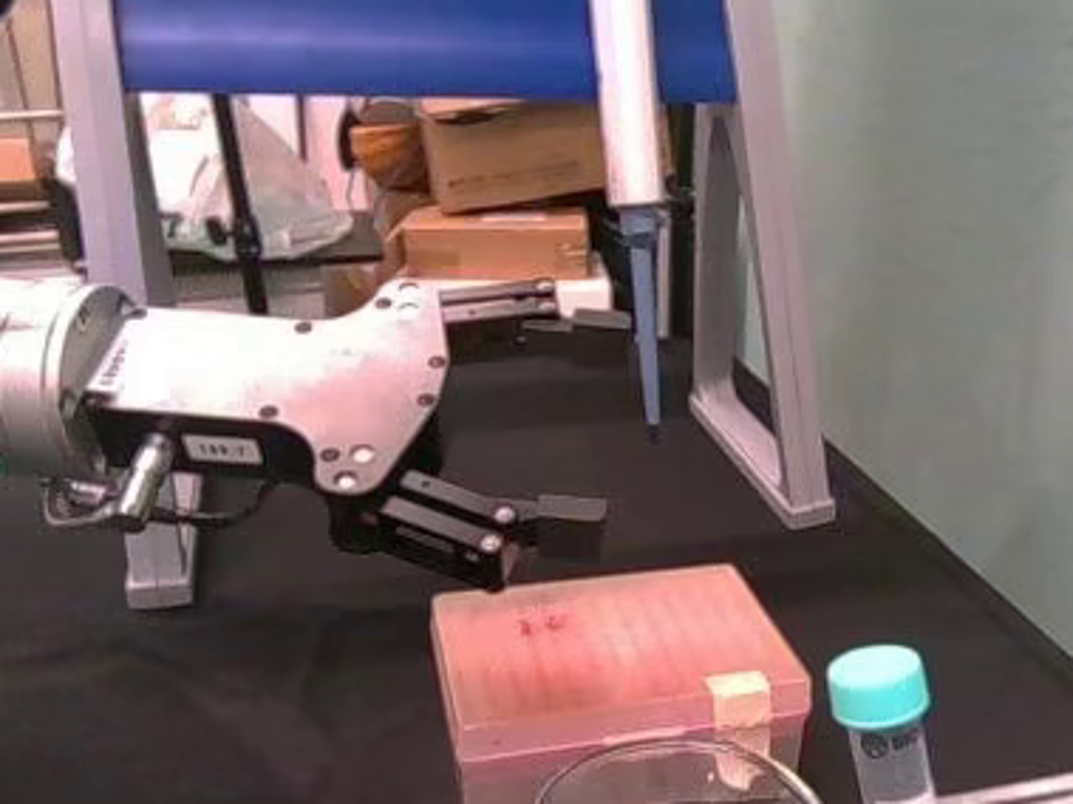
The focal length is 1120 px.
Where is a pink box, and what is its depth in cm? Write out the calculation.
Location: (559, 675)
Opposite edges: (451, 729), (803, 668)
Apparent size = √((803 - 451)² + (729 - 668)²) = 357 px
Actual size ≈ 11.7 cm
Depth = focal length · actual size / apparent size = 1120 · 11.7 / 357 = 36.7 cm
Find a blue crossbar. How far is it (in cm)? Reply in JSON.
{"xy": [230, 4], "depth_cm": 44.0}
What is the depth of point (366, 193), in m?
2.272
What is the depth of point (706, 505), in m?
0.595
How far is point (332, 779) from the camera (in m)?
0.390
